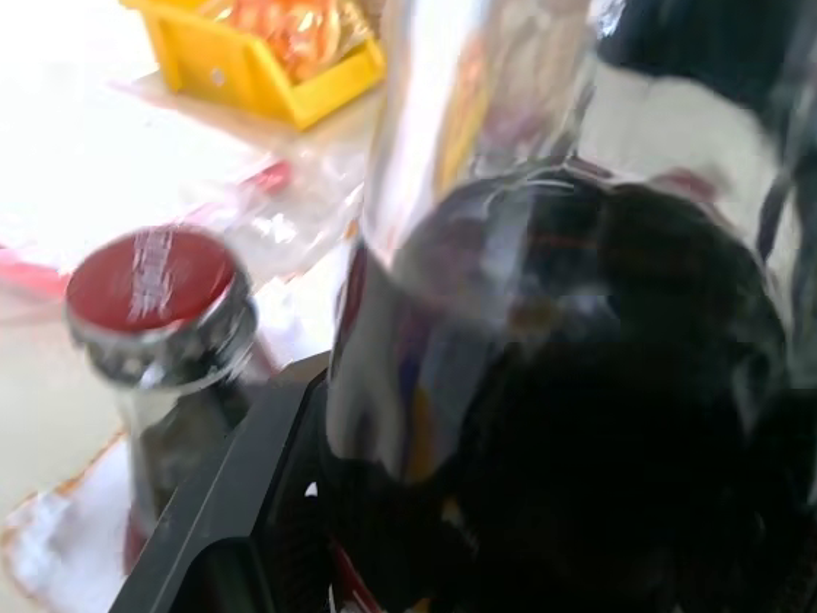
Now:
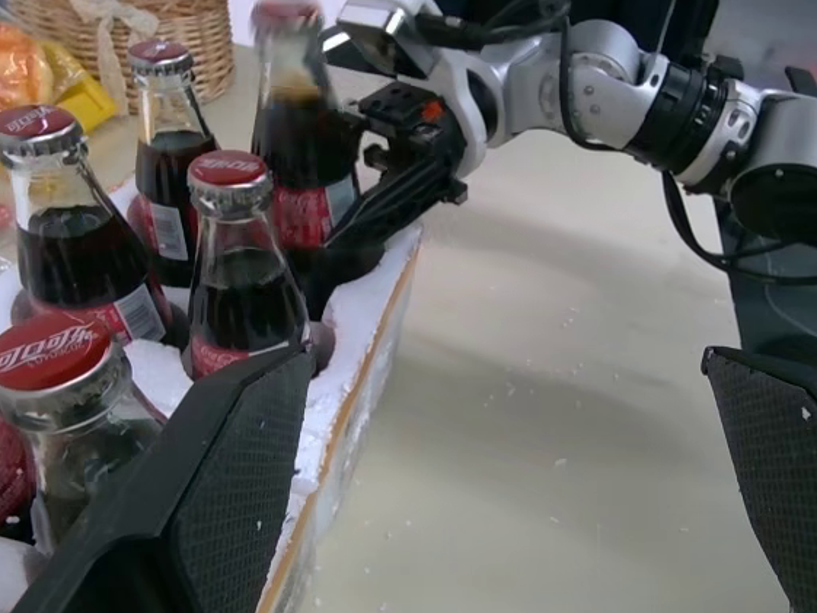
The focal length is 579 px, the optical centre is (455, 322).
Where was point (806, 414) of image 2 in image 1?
on the gripper
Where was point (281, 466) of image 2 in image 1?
on the gripper
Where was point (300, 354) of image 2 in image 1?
on the gripper
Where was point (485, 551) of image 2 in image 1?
out of view
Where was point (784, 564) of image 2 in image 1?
on the gripper
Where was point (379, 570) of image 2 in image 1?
out of view
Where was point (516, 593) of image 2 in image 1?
out of view
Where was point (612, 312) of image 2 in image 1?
out of view
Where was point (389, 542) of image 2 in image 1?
out of view
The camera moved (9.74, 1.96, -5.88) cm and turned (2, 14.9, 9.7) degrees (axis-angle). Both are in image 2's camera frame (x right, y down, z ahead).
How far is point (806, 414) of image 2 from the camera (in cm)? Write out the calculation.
Same point in image 1: it moves with the camera, so can't triangulate
Depth by eye ≈ 7.4 cm
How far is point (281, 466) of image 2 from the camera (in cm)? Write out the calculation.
Same point in image 1: it moves with the camera, so can't triangulate
Depth by eye ≈ 8.8 cm
